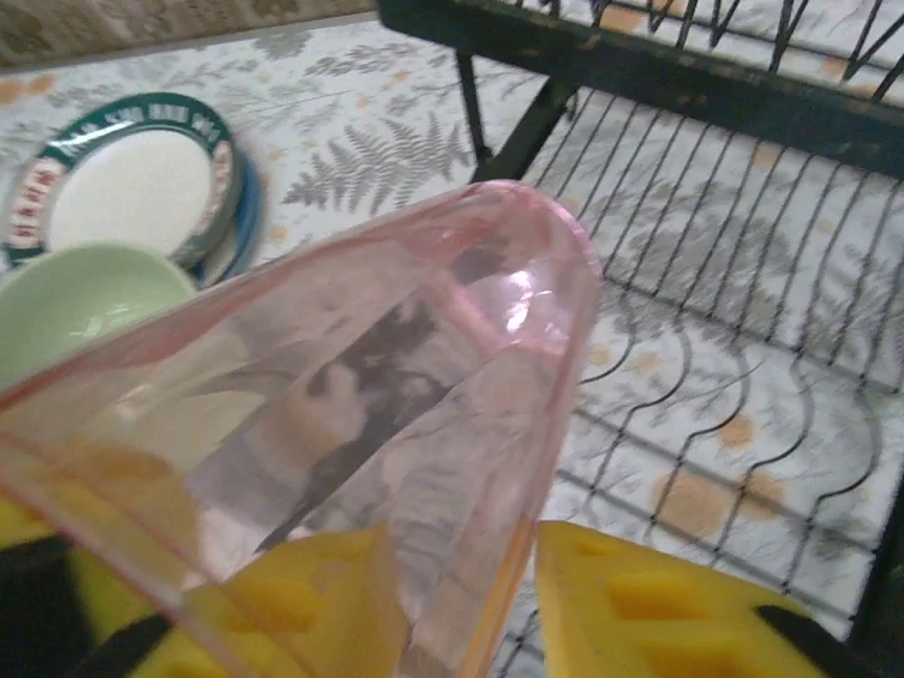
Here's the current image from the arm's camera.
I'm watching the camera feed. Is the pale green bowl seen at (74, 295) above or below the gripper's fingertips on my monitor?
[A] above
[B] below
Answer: A
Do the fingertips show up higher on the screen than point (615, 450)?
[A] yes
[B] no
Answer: B
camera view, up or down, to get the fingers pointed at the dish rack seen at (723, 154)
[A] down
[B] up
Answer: B
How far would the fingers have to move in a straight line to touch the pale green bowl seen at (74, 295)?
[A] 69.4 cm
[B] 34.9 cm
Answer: B
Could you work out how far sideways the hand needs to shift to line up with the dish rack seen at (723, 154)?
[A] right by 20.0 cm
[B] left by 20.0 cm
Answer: A
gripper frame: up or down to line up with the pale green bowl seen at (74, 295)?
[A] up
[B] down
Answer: B
